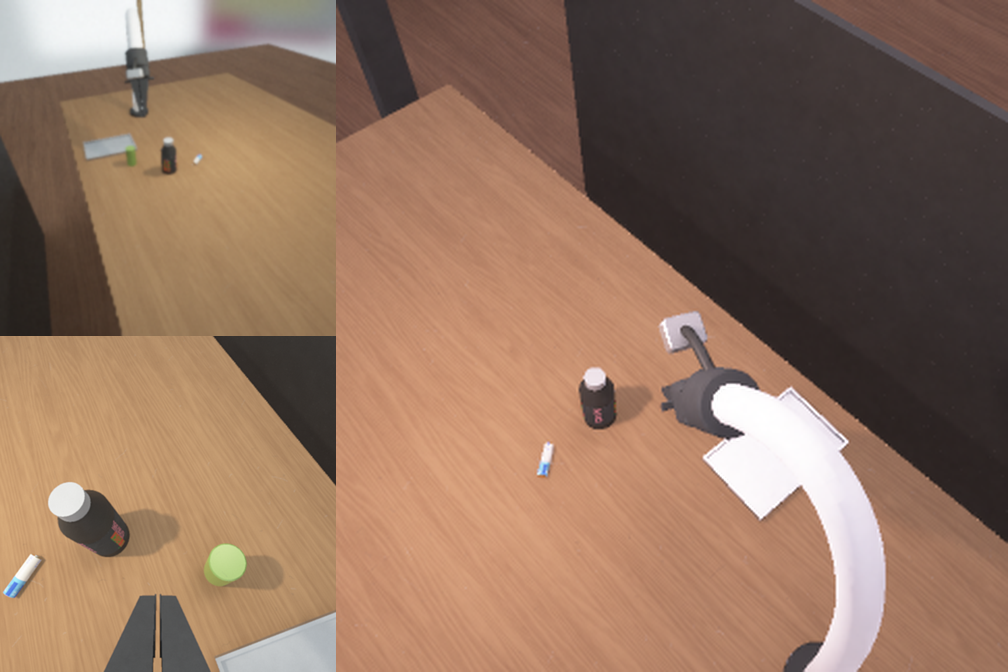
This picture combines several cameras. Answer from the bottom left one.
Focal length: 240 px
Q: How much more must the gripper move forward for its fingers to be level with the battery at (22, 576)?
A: 15.1 centimetres
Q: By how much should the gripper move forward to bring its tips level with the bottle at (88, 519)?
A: 9.5 centimetres
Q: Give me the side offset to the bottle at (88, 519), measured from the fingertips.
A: left by 5.9 centimetres
